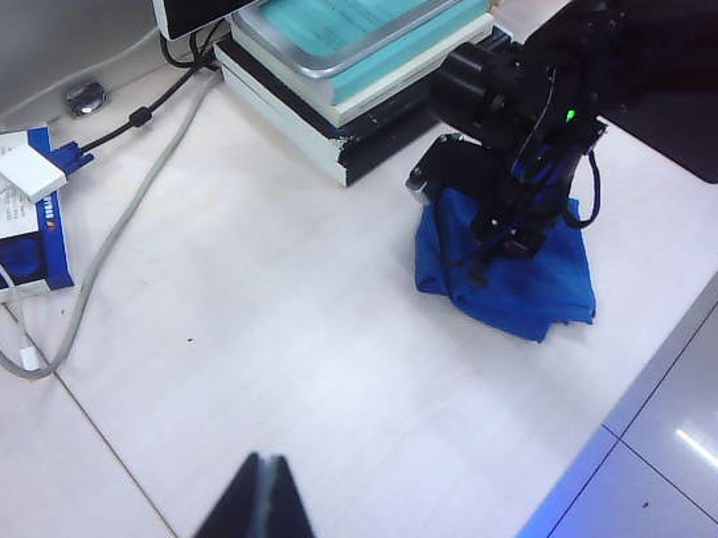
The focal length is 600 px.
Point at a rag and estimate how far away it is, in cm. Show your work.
Location: (524, 280)
Opposite edges: (414, 243), (594, 294)
Span in pixels = √((594 − 414)² + (294 − 243)²) = 187 px
Actual span ≈ 16.8 cm
Depth = focal length × actual span ÷ span in pixels = 600 × 16.8 ÷ 187 = 53.9 cm
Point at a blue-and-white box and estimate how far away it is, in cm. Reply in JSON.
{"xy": [3, 235], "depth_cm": 55.3}
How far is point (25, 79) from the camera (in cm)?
61.5
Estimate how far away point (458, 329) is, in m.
0.55
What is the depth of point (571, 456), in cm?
49.0
